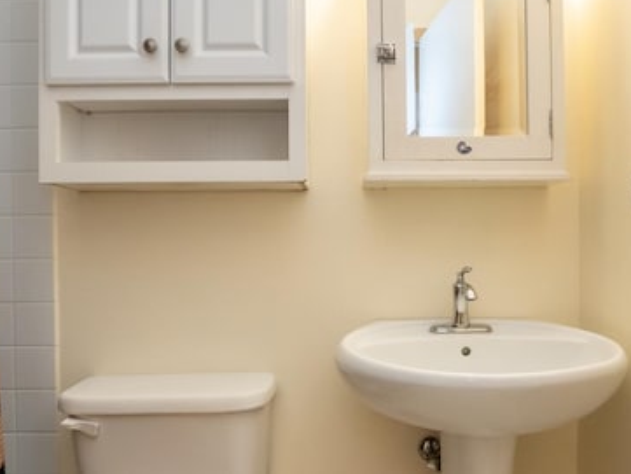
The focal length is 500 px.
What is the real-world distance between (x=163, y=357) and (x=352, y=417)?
1.62 feet

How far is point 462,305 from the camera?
1.17 metres

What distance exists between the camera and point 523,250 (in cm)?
127

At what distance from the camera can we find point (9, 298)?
1235 millimetres

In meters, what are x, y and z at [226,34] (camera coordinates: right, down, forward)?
(-0.19, -0.44, 1.09)

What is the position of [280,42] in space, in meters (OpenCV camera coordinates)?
(-0.07, -0.42, 1.09)

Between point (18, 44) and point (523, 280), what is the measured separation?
54.4 inches

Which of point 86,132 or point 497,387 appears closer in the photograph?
point 497,387

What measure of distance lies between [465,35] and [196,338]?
975mm

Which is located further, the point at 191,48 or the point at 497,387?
the point at 191,48

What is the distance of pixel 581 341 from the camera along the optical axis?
1069mm

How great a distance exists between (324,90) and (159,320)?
71cm

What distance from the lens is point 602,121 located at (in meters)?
1.17

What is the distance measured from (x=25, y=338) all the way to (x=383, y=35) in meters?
1.12

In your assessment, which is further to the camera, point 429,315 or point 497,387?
point 429,315

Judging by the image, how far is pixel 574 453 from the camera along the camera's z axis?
126 centimetres

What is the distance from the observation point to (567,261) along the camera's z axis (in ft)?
4.16

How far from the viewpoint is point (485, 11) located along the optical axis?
3.87 ft

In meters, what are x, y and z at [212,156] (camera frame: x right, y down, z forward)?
(-0.26, -0.20, 1.26)

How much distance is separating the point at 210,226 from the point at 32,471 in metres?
0.74

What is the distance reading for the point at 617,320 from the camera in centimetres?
110
